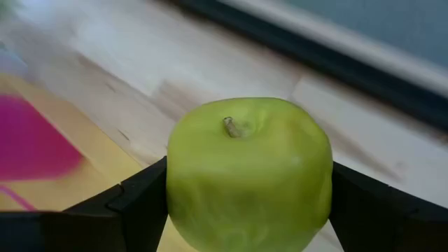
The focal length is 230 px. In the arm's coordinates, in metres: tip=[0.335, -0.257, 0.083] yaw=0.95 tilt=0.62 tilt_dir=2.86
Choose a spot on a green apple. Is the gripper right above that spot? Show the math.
Green apple: at (248, 176)
Going straight down, the gripper lands at: (246, 165)
Error right in the picture ≈ 0.006 m
Error up in the picture ≈ -0.005 m
Picture right, in the arm's axes = (cos(yaw), sin(yaw)) = (cos(0.95), sin(0.95)) = (0.582, 0.813)
Picture up, in the arm's axes = (-sin(yaw), cos(yaw)) = (-0.813, 0.582)
Move = error right × picture right + error up × picture up = 0.006 × (0.582, 0.813) + (-0.005) × (-0.813, 0.582) = (0.008, 0.002) m
Target = tip + move = (0.335, -0.257) + (0.008, 0.002) = (0.343, -0.255) m
Length of the move = √(0.008² + 0.002²) = 0.008 m
Lined up (within 0.02 m)? 0.008 < 0.02, so yes
